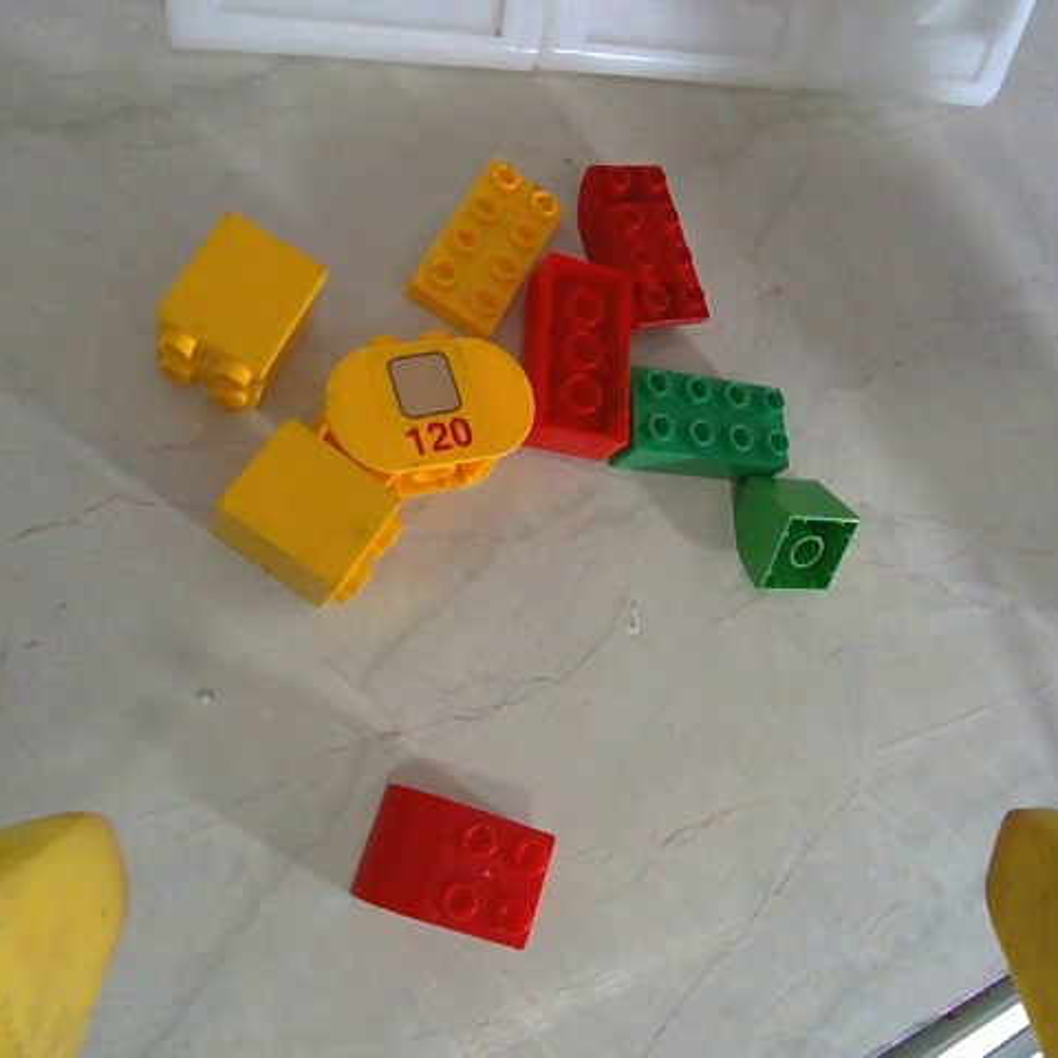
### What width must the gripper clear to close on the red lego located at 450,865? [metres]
0.031 metres

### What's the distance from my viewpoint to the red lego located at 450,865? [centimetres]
23.6 centimetres

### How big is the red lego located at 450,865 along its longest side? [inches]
2.0 inches

